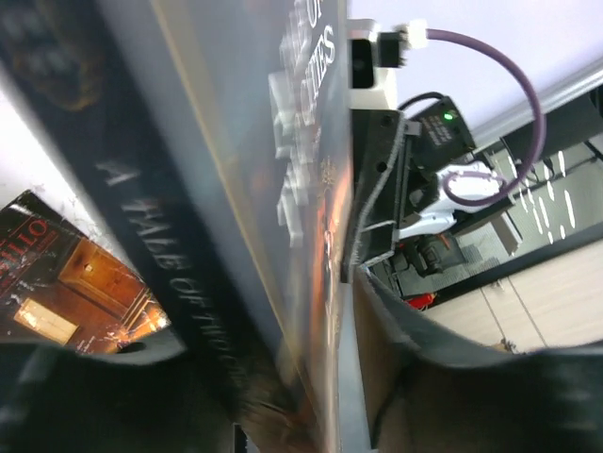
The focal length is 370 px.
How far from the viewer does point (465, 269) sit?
4277 millimetres

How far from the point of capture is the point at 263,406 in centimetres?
8.8

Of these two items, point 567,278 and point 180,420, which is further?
point 567,278

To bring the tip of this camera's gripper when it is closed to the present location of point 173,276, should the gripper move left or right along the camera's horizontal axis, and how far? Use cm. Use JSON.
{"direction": "left", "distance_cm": 1.9}

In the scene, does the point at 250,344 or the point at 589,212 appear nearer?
the point at 250,344

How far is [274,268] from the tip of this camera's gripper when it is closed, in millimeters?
76

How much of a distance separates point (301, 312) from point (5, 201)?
32.5 cm

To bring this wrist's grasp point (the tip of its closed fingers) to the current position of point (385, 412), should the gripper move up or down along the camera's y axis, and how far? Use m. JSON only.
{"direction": "down", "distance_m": 0.030}

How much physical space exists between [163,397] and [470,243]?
483.6 centimetres

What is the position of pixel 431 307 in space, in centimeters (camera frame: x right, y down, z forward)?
(146.3, 92.3, 431.6)

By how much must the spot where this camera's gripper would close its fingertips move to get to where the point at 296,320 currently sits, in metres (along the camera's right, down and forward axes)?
(-0.001, 0.004, -0.058)

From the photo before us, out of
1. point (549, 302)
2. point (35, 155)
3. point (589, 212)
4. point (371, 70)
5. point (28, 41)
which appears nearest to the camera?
point (28, 41)

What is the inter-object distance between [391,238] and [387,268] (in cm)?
417.4

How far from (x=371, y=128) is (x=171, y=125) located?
21.8 cm

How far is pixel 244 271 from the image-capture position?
6.1 centimetres

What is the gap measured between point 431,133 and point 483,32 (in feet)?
1.567

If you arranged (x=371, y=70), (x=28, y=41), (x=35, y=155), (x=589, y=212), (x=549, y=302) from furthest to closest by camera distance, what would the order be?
(x=589, y=212), (x=549, y=302), (x=35, y=155), (x=371, y=70), (x=28, y=41)

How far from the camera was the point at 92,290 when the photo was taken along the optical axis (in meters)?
0.304

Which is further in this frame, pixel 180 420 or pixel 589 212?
pixel 589 212

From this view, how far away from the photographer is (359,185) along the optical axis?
0.769 feet

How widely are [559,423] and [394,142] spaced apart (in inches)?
8.72

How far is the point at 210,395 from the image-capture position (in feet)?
0.281

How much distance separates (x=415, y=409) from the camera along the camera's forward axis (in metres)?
0.071

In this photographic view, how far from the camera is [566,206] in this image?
412.1 cm

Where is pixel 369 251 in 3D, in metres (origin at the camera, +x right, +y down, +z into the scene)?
(0.043, 0.016, 0.253)

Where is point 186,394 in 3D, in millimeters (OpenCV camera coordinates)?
(-23, 32, 71)

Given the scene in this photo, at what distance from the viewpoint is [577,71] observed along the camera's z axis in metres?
0.734
